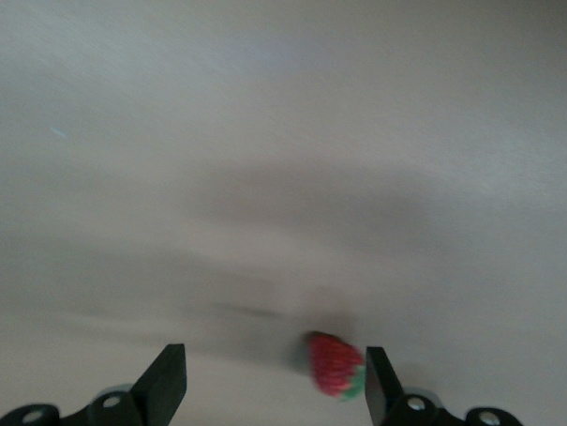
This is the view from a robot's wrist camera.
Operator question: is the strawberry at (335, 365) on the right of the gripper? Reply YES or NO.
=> YES
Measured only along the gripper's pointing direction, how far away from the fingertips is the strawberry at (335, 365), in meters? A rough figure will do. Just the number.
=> 0.04
